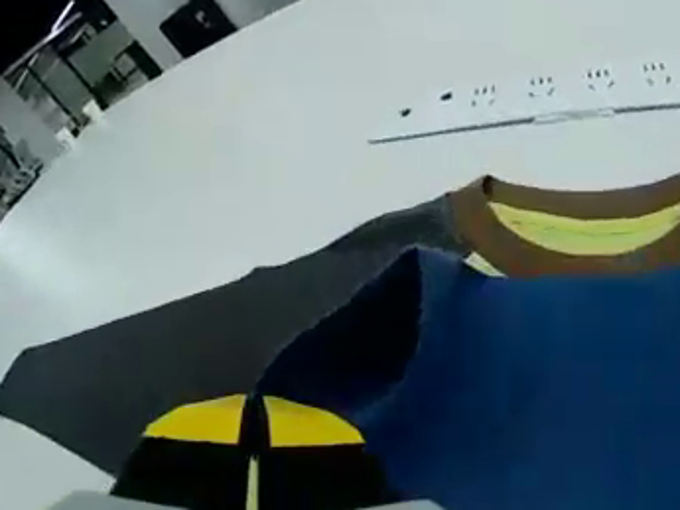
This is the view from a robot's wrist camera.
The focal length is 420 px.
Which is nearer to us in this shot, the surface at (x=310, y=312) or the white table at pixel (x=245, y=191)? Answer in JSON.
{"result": "surface at (x=310, y=312)"}
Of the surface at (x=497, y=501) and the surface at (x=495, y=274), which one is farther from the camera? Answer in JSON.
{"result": "surface at (x=495, y=274)"}
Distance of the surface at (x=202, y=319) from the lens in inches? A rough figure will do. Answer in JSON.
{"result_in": 10}
